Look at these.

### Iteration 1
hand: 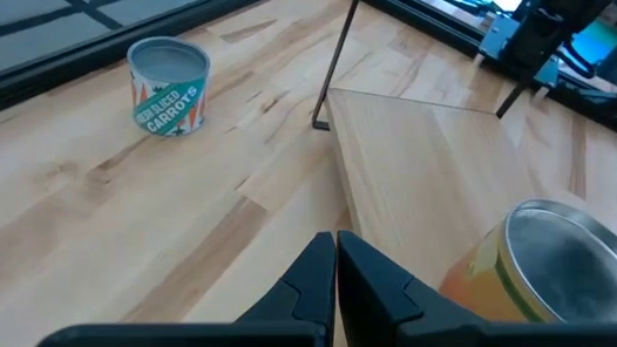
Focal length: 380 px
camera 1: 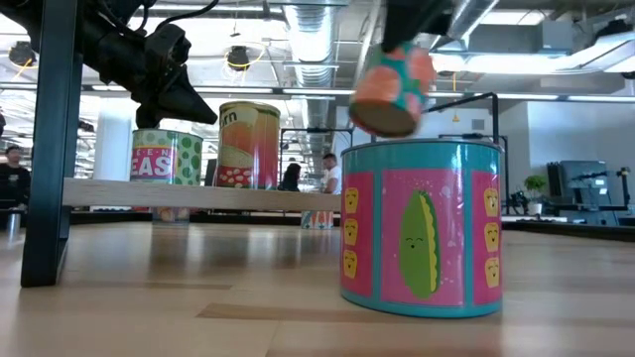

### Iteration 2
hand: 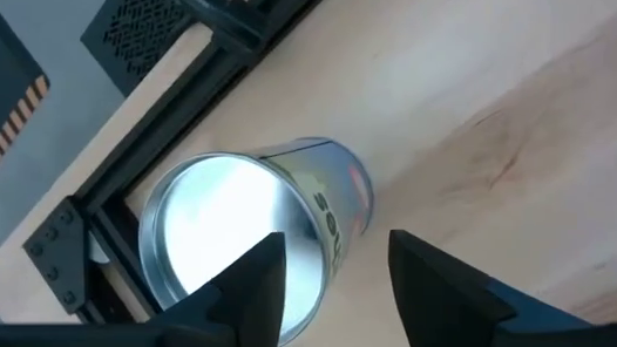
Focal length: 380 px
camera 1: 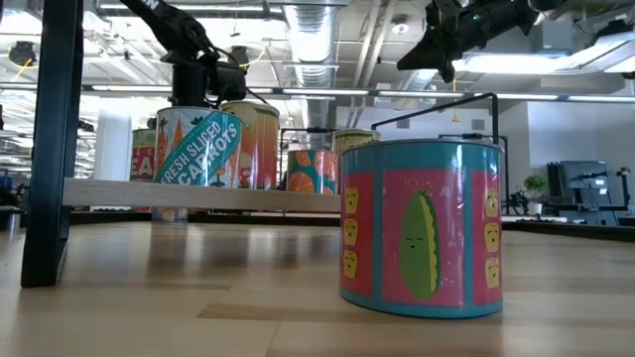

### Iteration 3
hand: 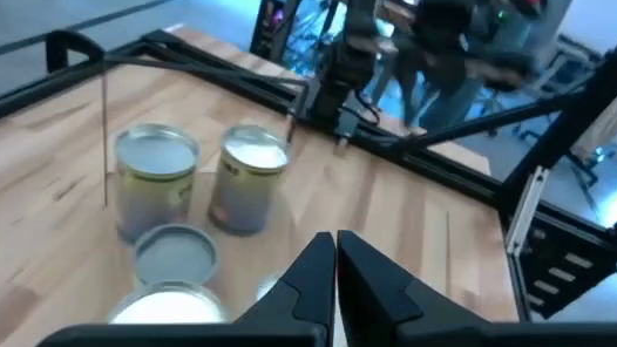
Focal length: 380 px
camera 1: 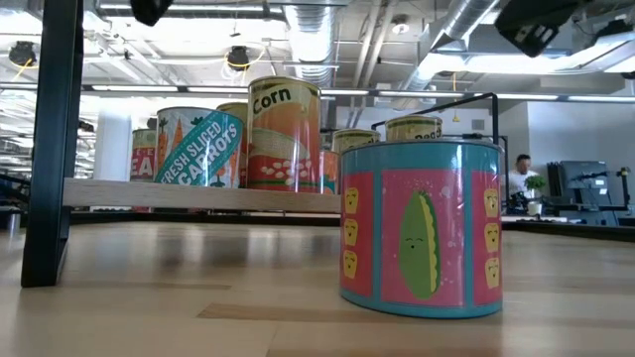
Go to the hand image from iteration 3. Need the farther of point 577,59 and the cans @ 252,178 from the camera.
point 577,59

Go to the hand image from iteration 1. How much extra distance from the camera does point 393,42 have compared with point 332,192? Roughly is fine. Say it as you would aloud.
twenty-four centimetres

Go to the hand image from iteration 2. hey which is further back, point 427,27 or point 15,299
point 15,299

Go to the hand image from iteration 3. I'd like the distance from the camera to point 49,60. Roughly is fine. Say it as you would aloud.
sixty-two centimetres

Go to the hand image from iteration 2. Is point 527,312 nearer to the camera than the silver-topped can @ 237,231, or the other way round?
point 527,312

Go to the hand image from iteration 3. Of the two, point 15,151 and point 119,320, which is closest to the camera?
point 119,320

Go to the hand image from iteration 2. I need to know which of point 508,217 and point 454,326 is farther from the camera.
point 508,217

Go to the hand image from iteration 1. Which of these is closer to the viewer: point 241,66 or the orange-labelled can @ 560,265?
the orange-labelled can @ 560,265

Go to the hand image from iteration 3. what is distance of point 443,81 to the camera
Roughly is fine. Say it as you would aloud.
thirty-seven centimetres

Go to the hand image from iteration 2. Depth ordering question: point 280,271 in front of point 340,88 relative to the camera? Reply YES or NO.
YES

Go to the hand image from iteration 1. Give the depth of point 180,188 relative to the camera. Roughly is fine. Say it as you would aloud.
thirty centimetres

